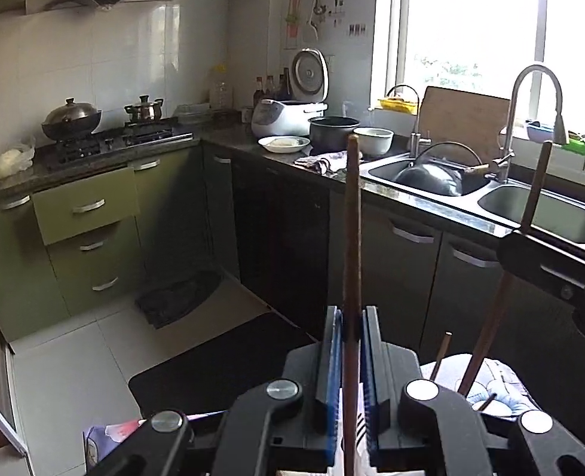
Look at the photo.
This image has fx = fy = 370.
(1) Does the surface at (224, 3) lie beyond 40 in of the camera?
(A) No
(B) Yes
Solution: (B) Yes
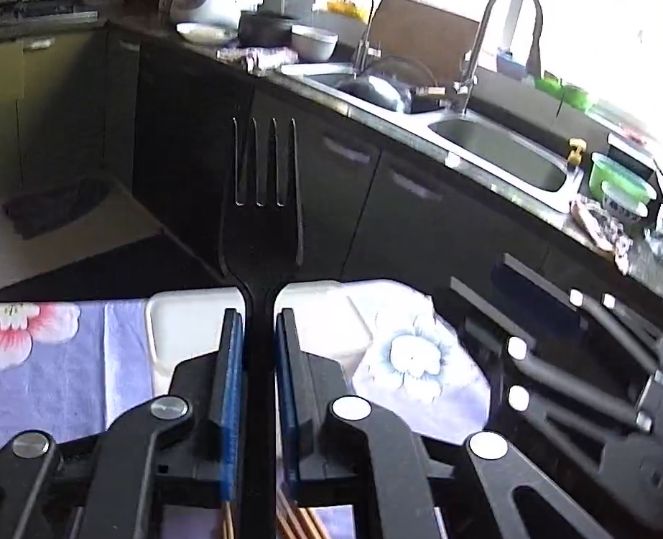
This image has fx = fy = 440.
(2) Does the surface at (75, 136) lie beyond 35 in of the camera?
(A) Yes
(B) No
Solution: (A) Yes
